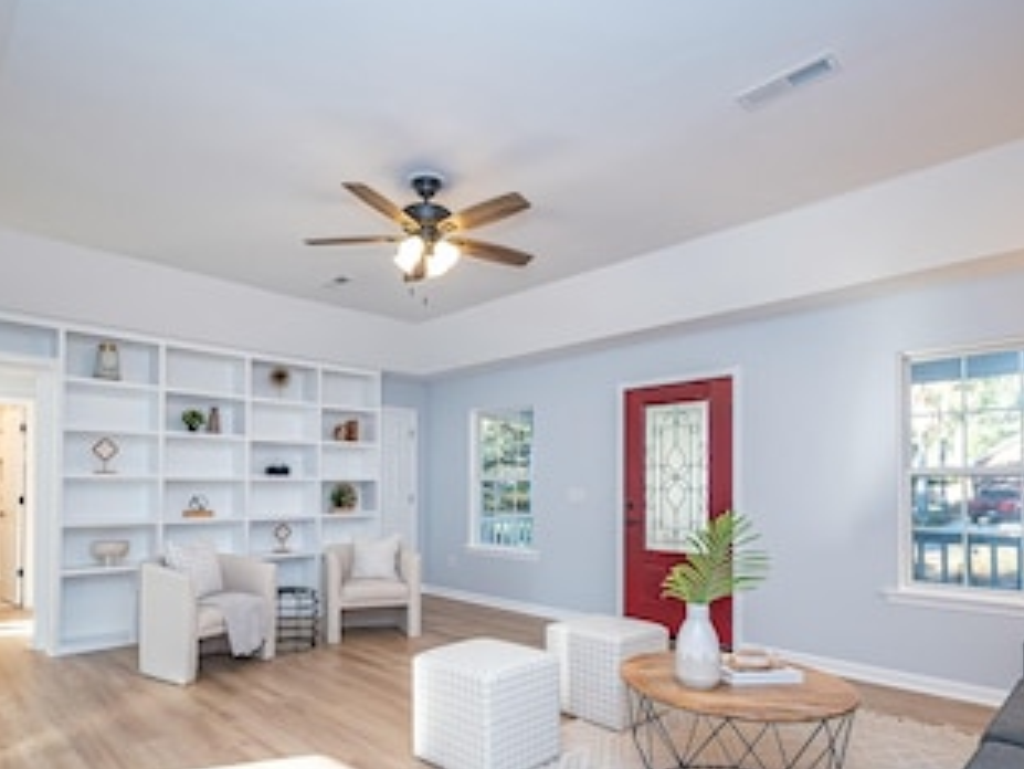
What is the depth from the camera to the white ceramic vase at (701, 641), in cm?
247.9
